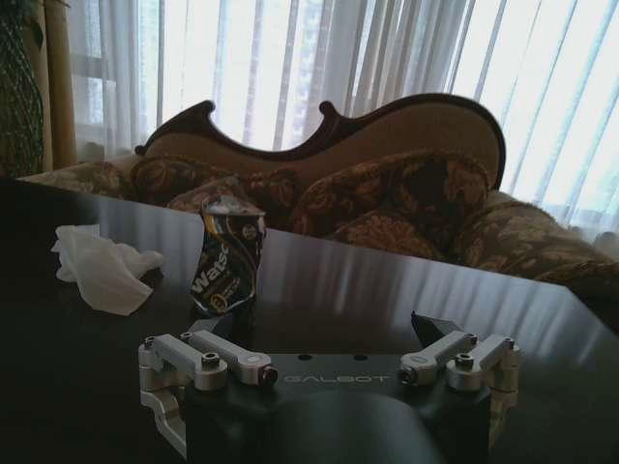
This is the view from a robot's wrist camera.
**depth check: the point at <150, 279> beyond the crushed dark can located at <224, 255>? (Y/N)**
Y

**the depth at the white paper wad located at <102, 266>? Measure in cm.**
32.2cm

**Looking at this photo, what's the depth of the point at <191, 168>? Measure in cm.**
157.2cm

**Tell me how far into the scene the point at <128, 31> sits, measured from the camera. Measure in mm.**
2207mm

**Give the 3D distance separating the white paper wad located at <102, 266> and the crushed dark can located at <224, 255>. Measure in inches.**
4.6in

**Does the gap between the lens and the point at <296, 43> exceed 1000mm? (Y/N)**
Y

